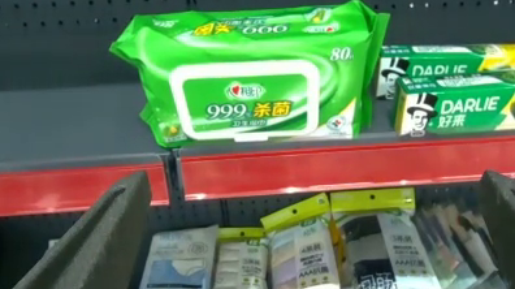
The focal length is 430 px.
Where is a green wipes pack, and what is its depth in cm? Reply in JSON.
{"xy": [249, 77], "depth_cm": 32.5}
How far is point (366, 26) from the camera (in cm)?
32.1
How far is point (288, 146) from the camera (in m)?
0.384
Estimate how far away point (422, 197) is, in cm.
86.4
